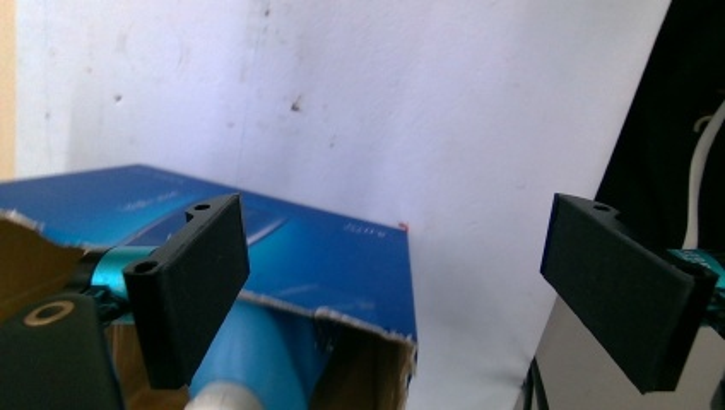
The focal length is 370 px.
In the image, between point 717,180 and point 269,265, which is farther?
point 717,180

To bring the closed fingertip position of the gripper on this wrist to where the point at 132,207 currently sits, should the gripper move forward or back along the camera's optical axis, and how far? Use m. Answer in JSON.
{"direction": "forward", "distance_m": 0.111}

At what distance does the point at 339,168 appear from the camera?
1.013 ft

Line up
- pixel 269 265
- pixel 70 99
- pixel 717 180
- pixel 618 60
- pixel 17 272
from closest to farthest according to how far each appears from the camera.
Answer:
1. pixel 269 265
2. pixel 17 272
3. pixel 618 60
4. pixel 70 99
5. pixel 717 180

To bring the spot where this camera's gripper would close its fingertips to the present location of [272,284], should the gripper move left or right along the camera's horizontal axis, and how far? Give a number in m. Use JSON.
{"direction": "left", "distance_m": 0.053}

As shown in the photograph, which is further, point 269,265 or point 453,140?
point 453,140

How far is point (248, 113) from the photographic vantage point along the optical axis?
1.002ft

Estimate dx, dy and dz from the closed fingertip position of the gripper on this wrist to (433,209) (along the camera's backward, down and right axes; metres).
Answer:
(-0.197, -0.002, 0.050)

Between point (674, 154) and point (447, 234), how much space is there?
0.261 meters

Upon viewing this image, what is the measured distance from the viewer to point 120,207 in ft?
0.718

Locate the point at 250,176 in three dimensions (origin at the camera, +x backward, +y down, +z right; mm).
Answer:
(-316, -23, -94)

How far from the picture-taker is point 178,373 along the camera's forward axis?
0.234 ft

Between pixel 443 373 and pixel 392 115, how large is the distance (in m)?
0.236

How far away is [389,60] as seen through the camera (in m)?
0.290

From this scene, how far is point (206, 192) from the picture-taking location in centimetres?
29.0

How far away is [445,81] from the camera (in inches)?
11.41

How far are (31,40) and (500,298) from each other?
452mm

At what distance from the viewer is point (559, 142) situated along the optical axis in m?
0.293

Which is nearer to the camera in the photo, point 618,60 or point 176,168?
point 618,60

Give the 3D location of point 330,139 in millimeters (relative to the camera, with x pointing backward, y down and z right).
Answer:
(-305, -53, -25)

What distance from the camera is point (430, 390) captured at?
342mm

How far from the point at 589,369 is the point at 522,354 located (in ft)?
0.235

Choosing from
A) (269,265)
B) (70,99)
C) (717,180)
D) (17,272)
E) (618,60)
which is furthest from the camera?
(717,180)

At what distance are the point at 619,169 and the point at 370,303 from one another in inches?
13.47

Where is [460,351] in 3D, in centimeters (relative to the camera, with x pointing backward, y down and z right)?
(-33.3, 13.3, 9.0)

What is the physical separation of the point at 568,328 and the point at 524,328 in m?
0.045

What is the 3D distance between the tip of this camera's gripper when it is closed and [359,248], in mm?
138
